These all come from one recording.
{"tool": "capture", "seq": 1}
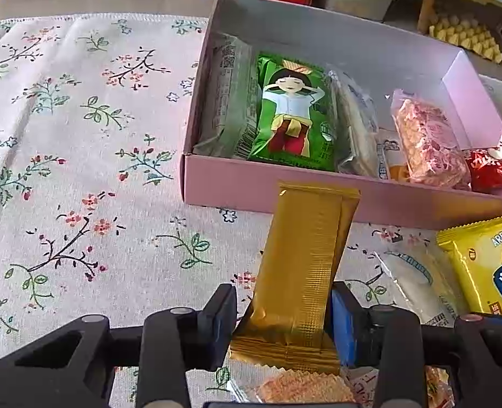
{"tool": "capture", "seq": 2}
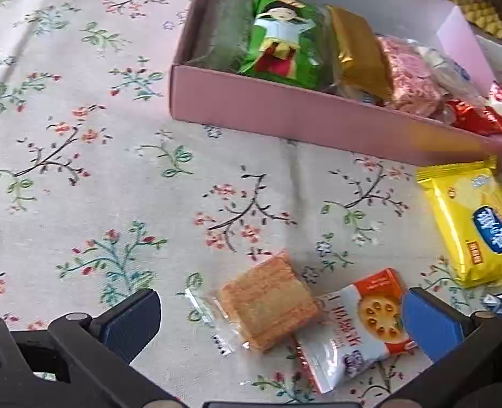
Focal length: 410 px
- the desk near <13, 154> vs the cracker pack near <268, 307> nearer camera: cracker pack
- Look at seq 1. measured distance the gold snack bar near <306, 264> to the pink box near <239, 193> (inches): 4.1
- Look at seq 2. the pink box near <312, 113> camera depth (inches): 9.2
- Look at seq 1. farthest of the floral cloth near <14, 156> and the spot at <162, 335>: floral cloth near <14, 156>
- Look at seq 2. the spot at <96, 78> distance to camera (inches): 9.9
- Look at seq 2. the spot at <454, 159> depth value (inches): 10.2
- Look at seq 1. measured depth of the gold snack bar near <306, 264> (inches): 5.3
